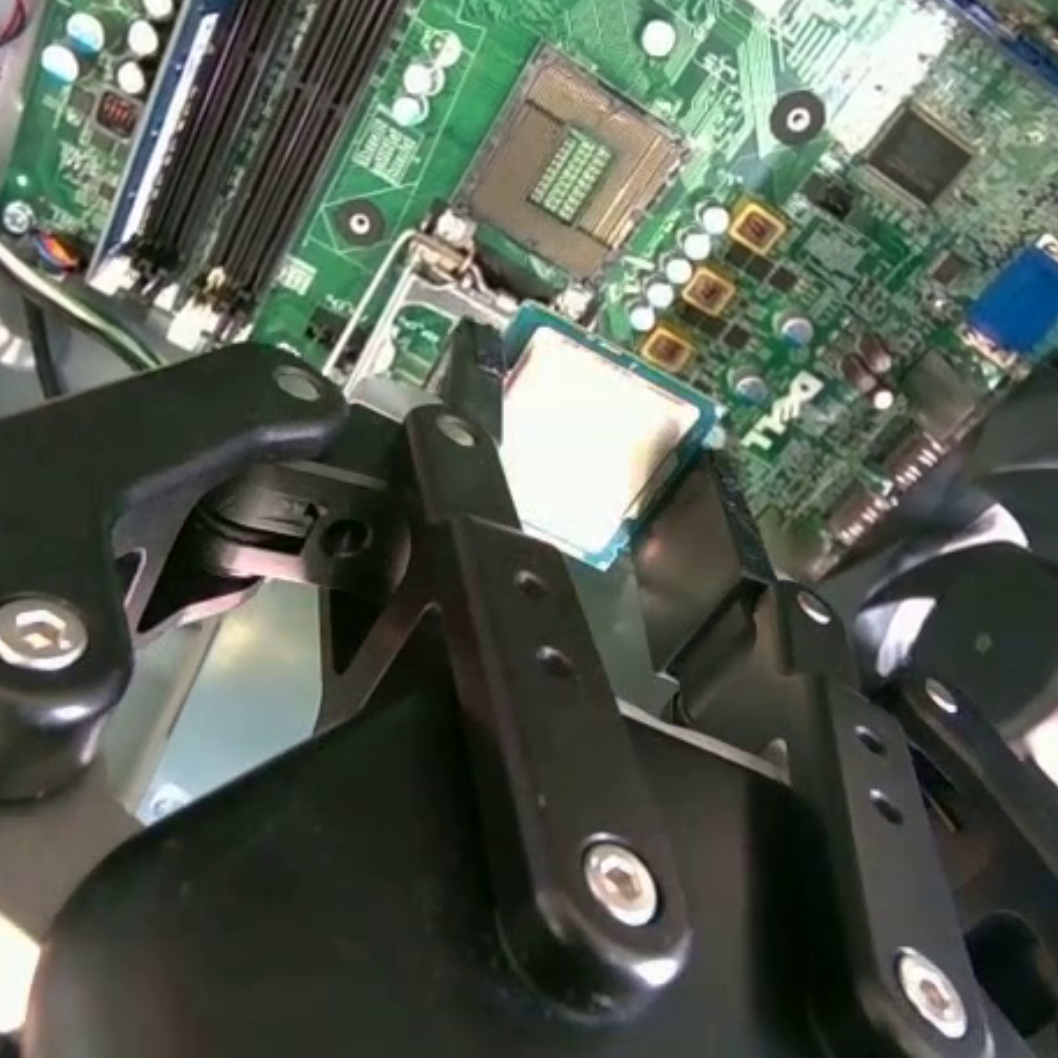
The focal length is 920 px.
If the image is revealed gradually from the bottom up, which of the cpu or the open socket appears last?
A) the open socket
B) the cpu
A

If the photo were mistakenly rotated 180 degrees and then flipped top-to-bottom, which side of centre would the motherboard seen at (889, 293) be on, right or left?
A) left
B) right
A

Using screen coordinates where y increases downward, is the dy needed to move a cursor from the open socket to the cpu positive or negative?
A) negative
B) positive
B

